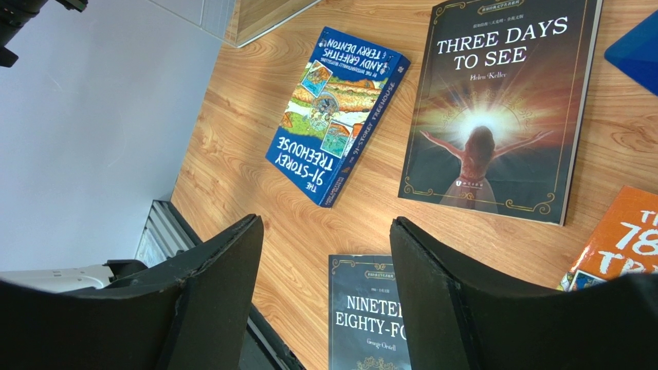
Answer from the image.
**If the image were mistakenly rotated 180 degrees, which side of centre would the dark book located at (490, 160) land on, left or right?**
Left

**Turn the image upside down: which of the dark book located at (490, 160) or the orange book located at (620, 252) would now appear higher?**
The orange book

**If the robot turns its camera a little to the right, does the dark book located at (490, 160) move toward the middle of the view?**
Yes

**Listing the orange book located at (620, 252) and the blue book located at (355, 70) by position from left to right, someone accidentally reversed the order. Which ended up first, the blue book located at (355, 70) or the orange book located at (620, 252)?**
The orange book

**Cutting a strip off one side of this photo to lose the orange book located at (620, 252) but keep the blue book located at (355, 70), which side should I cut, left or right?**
Right

